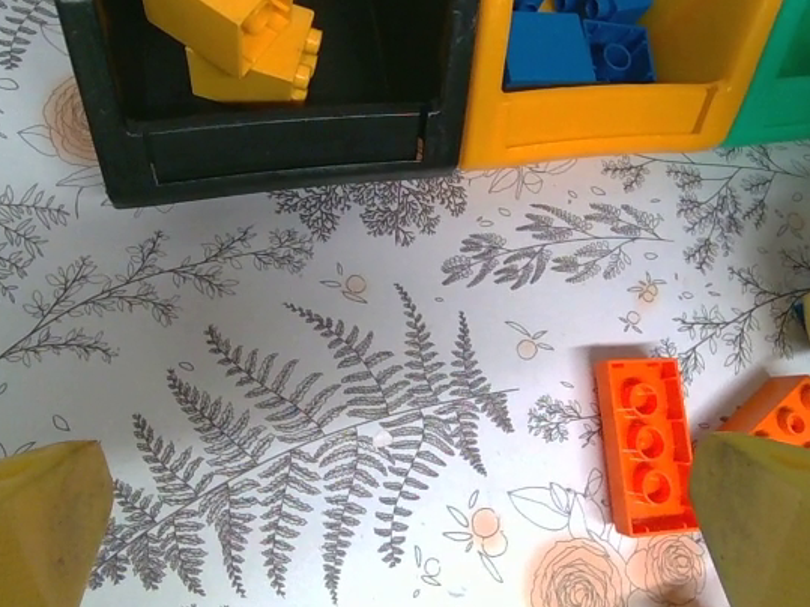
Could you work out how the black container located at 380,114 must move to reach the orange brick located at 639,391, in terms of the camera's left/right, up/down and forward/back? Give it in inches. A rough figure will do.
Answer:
right: 4 inches, then down: 4 inches, then forward: 1 inch
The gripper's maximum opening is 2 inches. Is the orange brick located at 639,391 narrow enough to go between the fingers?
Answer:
yes
